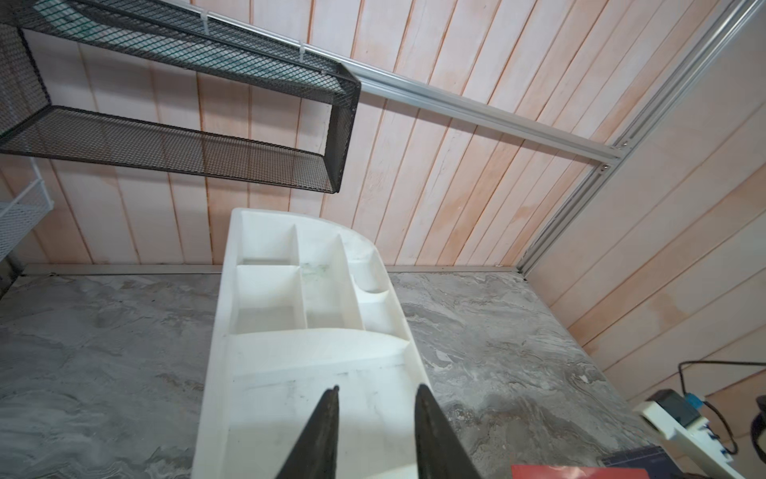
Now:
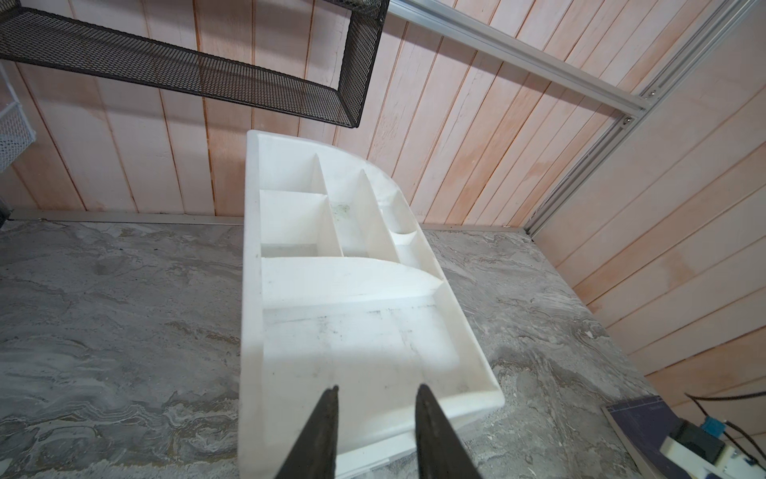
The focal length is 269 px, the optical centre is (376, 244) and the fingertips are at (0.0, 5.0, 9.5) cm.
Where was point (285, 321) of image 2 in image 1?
[255, 387]
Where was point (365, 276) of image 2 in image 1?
[330, 344]
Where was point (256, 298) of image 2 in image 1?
[218, 375]
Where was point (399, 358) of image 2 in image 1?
[362, 422]
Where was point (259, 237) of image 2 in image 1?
[231, 311]
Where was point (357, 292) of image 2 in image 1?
[325, 356]
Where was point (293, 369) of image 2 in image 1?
[257, 436]
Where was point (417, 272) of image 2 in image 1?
[381, 336]
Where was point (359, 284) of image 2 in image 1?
[324, 351]
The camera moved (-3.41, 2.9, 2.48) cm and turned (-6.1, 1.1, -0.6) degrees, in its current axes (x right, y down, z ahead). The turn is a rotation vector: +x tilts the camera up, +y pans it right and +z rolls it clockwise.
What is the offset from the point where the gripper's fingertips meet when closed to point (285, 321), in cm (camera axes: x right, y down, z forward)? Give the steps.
In image 1: (255, 387)
Lens distortion: small
Corrected for the turn = (255, 387) rotated by (6.1, -1.1, 0.6) degrees = (253, 352)
Parallax in x = 253 - 285 = -32 px
Pixels from centre = 253 - 376 = -123 px
Depth = (focal length × move right - pixels from centre × move ahead) / parallax = (269 × (-3.41) - (-123) × 2.48) / (-32) = (-917.29 - (-305.04)) / (-32) = -612.25 / (-32) = 19.1 cm
Right of the camera ≈ -6.5 cm
Down from the camera ≈ 5.1 cm
From the fingertips = (right, down, depth) - fingertips = (-6.5, 5.1, 19.1) - (0.0, 5.0, 9.5) = (-6.5, 0.1, 9.6) cm
Would the fingertips close on that exact spot? no
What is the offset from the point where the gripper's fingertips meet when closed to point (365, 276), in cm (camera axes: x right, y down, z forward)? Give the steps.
In image 1: (330, 344)
Lens distortion: small
Corrected for the turn = (330, 344) rotated by (6.1, -1.1, 0.6) degrees = (325, 312)
Parallax in x = 325 - 365 = -40 px
Pixels from centre = 325 - 376 = -51 px
Depth = (focal length × move right - pixels from centre × move ahead) / parallax = (269 × (-3.41) - (-51) × 2.48) / (-40) = (-917.29 - (-126.48)) / (-40) = -790.81 / (-40) = 19.8 cm
Right of the camera ≈ -0.8 cm
Down from the camera ≈ 2.2 cm
From the fingertips = (right, down, depth) - fingertips = (-0.8, 2.2, 19.8) - (0.0, 5.0, 9.5) = (-0.8, -2.8, 10.3) cm
Would the fingertips close on that exact spot? no
